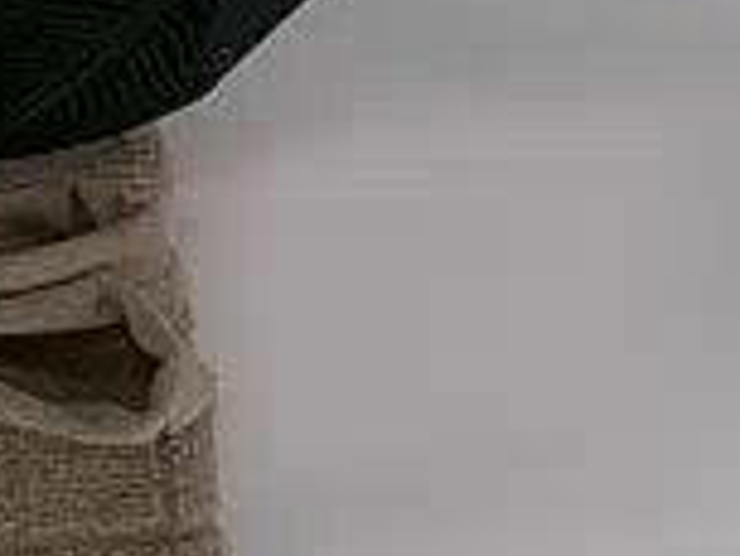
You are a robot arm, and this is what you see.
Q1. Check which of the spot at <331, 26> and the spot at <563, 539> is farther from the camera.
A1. The spot at <563, 539>.

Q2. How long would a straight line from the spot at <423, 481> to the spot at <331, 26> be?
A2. 12.6 centimetres.

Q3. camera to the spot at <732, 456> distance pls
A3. 36.6 centimetres.

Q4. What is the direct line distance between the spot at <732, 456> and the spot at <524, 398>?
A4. 9.5 centimetres.

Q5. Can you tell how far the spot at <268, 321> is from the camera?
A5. 26.6 centimetres.

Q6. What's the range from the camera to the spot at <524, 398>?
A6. 31.4 centimetres.

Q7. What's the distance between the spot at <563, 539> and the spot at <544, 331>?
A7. 6.6 centimetres.

